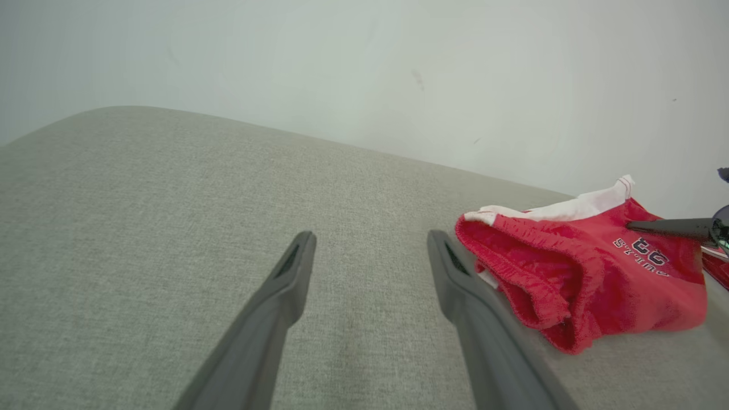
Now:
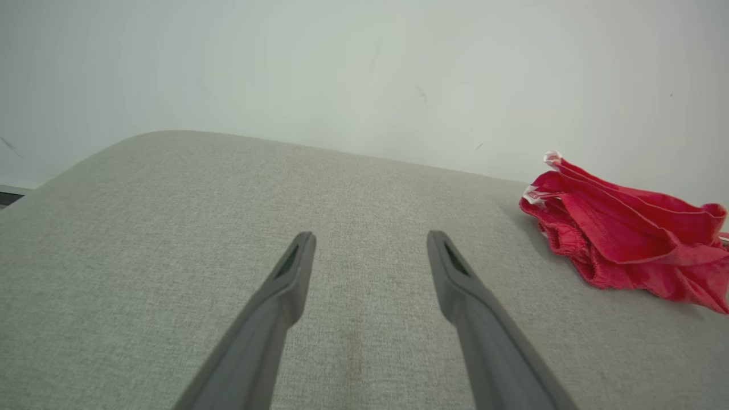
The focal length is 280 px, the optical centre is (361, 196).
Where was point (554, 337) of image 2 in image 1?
[566, 380]
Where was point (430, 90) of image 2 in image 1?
[428, 77]
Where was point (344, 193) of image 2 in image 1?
[328, 192]
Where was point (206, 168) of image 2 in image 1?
[163, 155]
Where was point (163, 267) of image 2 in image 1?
[88, 287]
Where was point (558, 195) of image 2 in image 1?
moved
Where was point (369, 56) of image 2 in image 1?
[364, 34]
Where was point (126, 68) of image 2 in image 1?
[85, 31]
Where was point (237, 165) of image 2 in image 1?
[202, 153]
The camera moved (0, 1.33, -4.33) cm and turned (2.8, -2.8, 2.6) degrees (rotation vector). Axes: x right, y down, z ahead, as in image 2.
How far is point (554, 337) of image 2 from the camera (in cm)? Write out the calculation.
Same point in image 1: (566, 380)
Lens distortion: too large to triangulate
Estimated depth ≈ 19.5 cm
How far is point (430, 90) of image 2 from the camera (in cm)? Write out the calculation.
Same point in image 1: (428, 77)
Lens distortion: small
Corrected for the turn = (428, 77) rotated by (-2.8, 2.8, -2.6) degrees = (436, 88)
Disparity in x = 436 - 430 = 6 px, too small to triangulate
Estimated depth ≈ 53.4 cm
